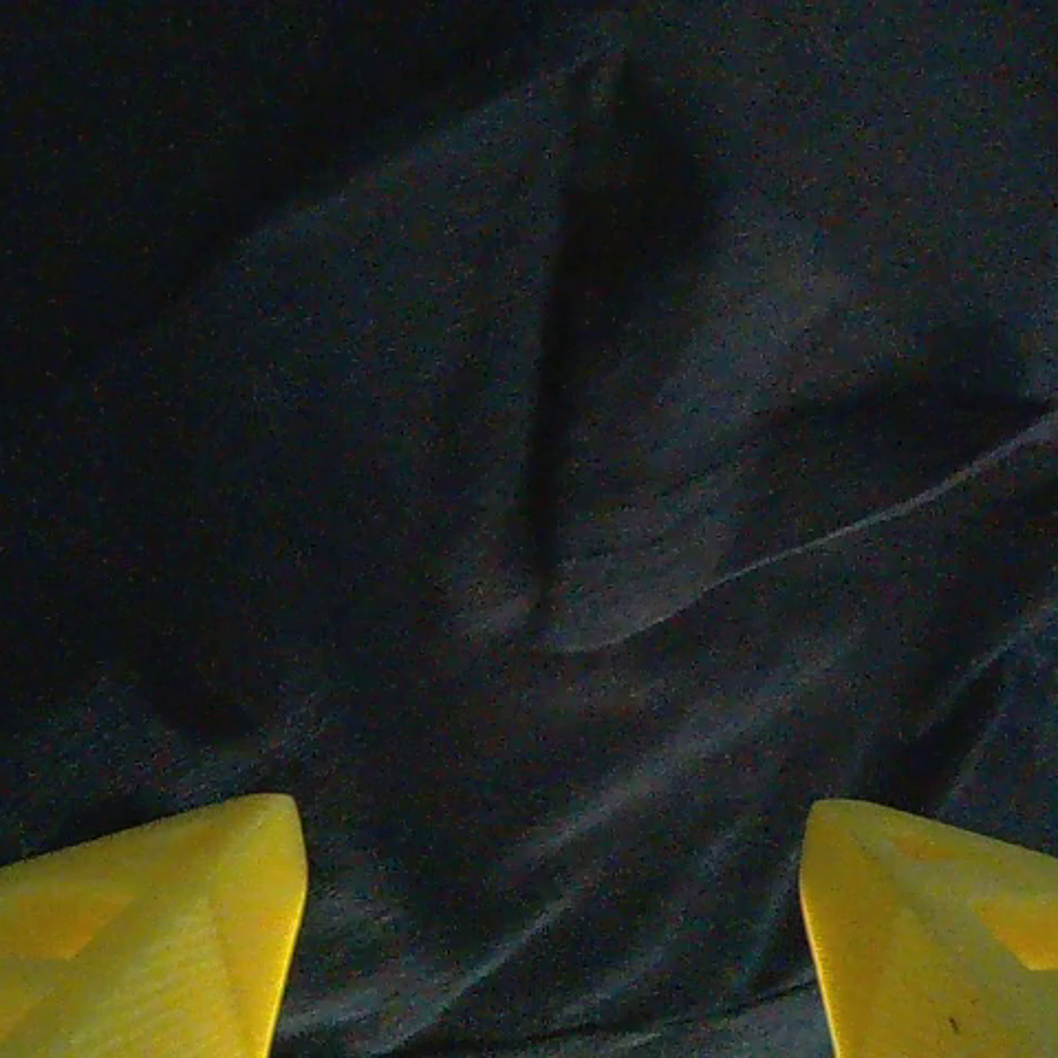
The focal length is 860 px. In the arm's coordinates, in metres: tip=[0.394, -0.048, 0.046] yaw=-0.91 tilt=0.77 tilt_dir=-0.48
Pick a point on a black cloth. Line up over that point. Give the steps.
Black cloth: at (600, 463)
Where the gripper would land: (408, 754)
Error right in the image ≈ 0.030 m
Error up in the image ≈ 0.037 m
Image right, in the arm's axes = (cos(yaw), sin(yaw)) = (cos(-0.91), sin(-0.91)) = (0.614, -0.790)
Image up, in the arm's axes = (-sin(yaw), cos(yaw)) = (0.790, 0.614)
Move = error right × image right + error up × image up = 0.030 × (0.614, -0.790) + 0.037 × (0.790, 0.614) = (0.048, -0.001) m
New position = tip + move = (0.394, -0.048) + (0.048, -0.001) = (0.442, -0.049) m
Length of the move = √(0.048² + (-0.001)²) = 0.048 m
Lined up already (within 0.02 m)? 0.048 ≥ 0.02, so no
